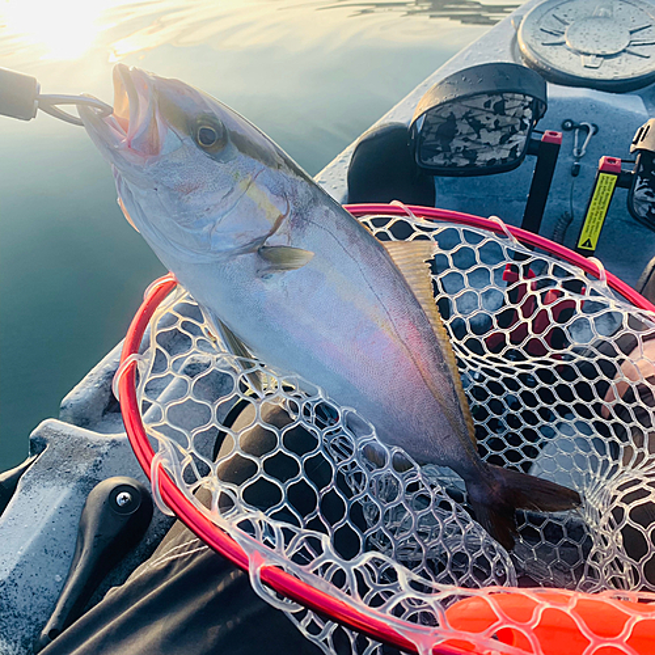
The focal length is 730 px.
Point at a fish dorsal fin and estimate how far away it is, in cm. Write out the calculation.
Position in the image: (426, 300)
Edge pixels: (405, 243), (473, 442)
Size in the image = √((473 - 405)² + (442 - 243)²) = 210 px
Physical size ≈ 17.0 cm
Distance from the camera = focal length × physical size / size in the image = 730 × 17.0 / 210 = 59.1 cm
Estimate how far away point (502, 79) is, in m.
0.748
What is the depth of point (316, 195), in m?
0.543
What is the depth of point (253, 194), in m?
0.529
